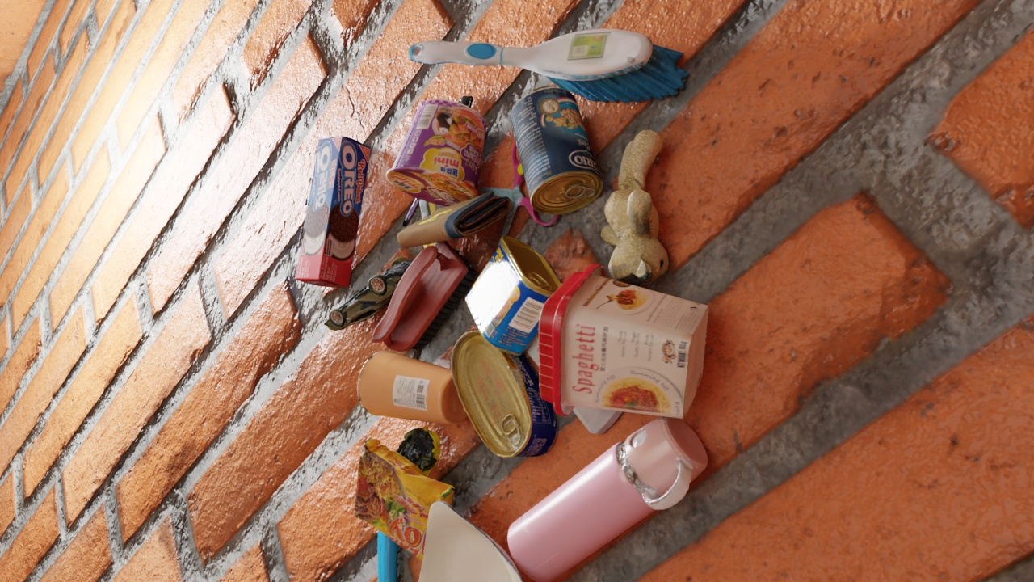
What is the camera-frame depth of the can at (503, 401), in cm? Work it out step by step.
Edges: (473, 331), (530, 457)
Actual span parallel to the image plane ≈ 14.5 cm
Span in pixels = √((530 − 473)² + (457 − 331)²) = 138 px
Focal length ≈ 740 px
Depth = focal length × actual span ÷ span in pixels = 740 × 14.5 ÷ 138 = 77.8 cm
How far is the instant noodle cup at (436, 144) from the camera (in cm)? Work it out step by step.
Edges: (437, 99), (437, 204)
Actual span parallel to the image plane ≈ 12.4 cm
Span in pixels = 204 − 99 = 105 px
Depth = focal length × actual span ÷ span in pixels = 740 × 12.4 ÷ 105 = 87.4 cm
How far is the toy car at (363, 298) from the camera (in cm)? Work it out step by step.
Edges: (330, 329), (412, 261)
Actual span parallel to the image plane ≈ 13.5 cm
Span in pixels = √((412 − 330)² + (329 − 261)²) = 107 px
Depth = focal length × actual span ÷ span in pixels = 740 × 13.5 ÷ 107 = 93.4 cm
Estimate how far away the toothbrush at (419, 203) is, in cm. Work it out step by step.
Edges: (467, 96), (407, 224)
Actual span parallel to the image plane ≈ 18.1 cm
Span in pixels = √((467 − 407)² + (224 − 96)²) = 141 px
Depth = focal length × actual span ÷ span in pixels = 740 × 18.1 ÷ 141 = 95.0 cm
